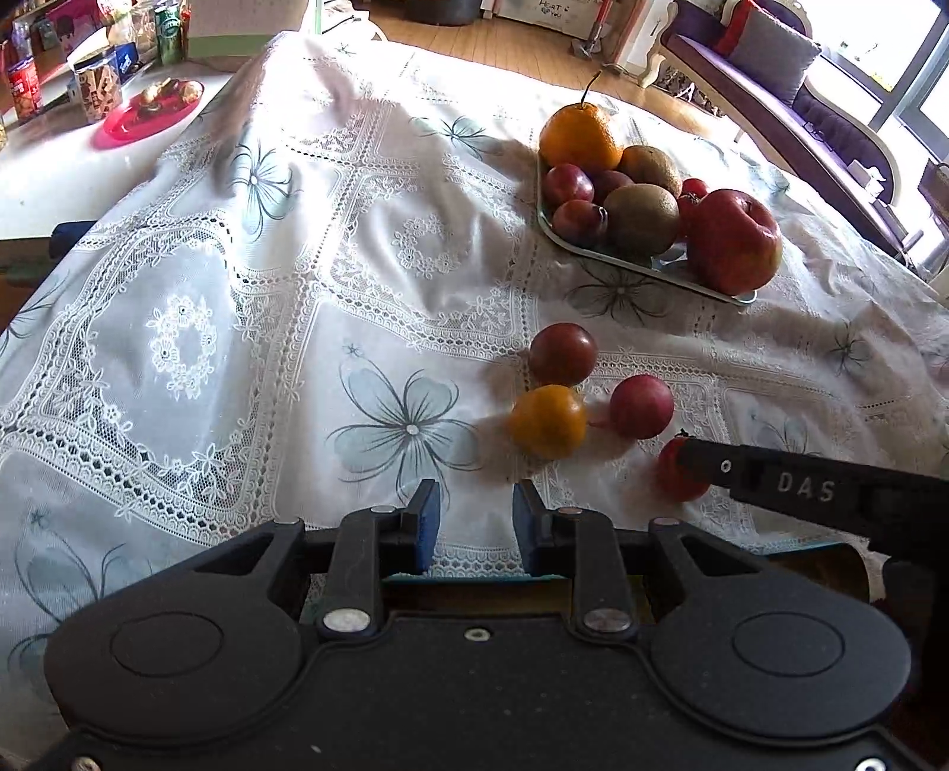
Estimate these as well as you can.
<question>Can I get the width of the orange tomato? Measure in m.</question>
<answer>Looks like 0.040 m.</answer>
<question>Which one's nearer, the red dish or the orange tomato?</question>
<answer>The nearer one is the orange tomato.</answer>
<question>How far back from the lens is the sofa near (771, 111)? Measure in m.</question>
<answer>Close to 1.051 m.</answer>
